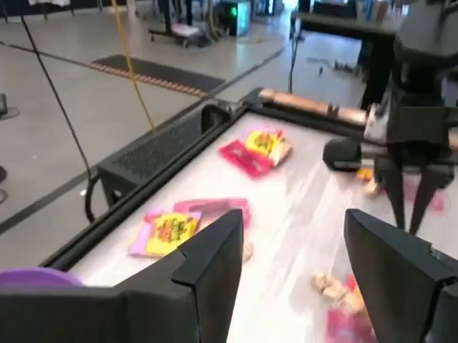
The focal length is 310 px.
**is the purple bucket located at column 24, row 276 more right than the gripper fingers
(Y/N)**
N

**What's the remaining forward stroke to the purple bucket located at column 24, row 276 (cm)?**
Measured along the approach axis, the fingertips are short of the purple bucket located at column 24, row 276 by 9 cm.

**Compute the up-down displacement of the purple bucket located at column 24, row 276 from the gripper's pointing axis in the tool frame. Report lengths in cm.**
According to the wrist camera, the purple bucket located at column 24, row 276 sits relative to the claw's center line at 10 cm down.

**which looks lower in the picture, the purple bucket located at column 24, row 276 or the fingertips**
The purple bucket located at column 24, row 276 is lower in the picture.

